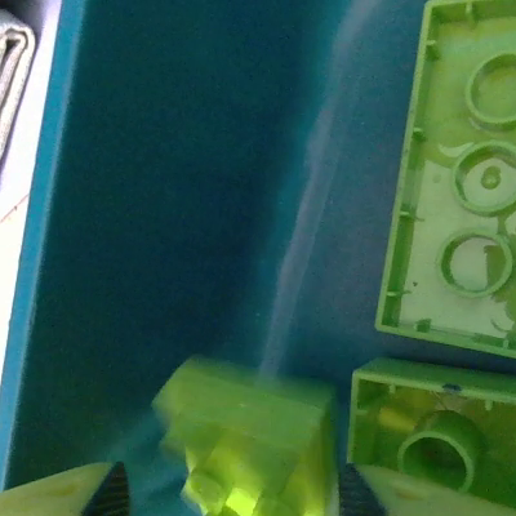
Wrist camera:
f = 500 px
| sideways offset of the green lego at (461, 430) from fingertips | 4 cm to the right |
